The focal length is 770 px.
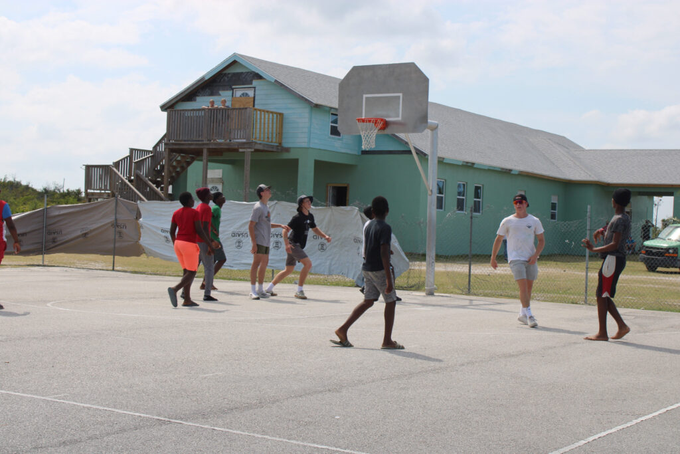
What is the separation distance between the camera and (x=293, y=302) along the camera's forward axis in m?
13.2

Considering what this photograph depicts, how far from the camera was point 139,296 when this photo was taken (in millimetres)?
13484

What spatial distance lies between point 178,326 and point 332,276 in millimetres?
10619

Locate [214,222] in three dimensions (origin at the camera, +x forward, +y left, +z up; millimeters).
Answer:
(14281, 2346, 87)

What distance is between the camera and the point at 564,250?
3812cm

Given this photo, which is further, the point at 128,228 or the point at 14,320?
the point at 128,228

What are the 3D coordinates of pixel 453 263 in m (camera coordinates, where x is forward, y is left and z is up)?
(27.52, -4.07, -1.31)

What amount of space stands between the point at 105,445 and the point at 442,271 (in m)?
19.3

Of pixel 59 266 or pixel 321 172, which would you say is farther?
pixel 321 172

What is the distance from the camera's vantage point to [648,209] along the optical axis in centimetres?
4800

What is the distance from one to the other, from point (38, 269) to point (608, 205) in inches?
1252

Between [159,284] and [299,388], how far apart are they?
10395 mm

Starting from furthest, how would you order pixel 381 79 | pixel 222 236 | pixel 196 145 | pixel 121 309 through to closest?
1. pixel 196 145
2. pixel 222 236
3. pixel 381 79
4. pixel 121 309

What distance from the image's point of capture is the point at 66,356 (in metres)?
7.39

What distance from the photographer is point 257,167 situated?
34.2m

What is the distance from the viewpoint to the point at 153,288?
15.1 m

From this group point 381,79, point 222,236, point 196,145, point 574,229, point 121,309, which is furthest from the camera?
point 574,229

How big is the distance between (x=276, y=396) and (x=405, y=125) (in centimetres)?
1101

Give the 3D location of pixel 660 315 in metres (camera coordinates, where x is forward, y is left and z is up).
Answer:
(12.71, -5.32, -1.47)

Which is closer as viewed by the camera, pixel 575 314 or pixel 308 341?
pixel 308 341

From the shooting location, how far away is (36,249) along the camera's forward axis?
81.5ft

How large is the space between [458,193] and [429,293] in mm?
18022

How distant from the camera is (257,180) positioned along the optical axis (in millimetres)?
34031
